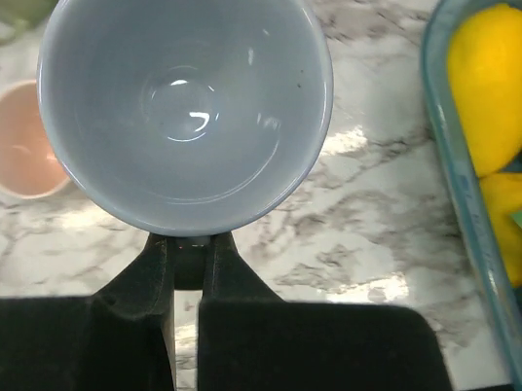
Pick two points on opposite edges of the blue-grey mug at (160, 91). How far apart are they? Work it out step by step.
Actual size ≈ 8.1 cm
Edges: (38, 91), (331, 91)
Size in the image = 331 - 38 = 293 px
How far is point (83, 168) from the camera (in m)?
0.108
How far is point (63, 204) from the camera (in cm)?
36.3
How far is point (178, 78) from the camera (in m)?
0.142
